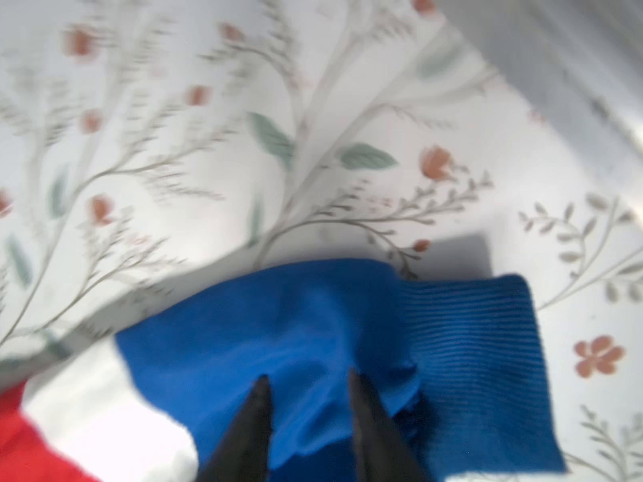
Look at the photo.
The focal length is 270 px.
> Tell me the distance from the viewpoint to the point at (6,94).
The camera sees the point at (6,94) at a depth of 143 mm.
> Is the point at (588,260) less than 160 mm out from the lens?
Yes.
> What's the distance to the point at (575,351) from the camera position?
In camera coordinates, the point at (575,351) has a depth of 109 mm.
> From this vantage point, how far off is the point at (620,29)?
In camera coordinates, the point at (620,29) has a depth of 94 mm.
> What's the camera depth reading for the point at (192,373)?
The range from the camera to the point at (192,373) is 122 mm.
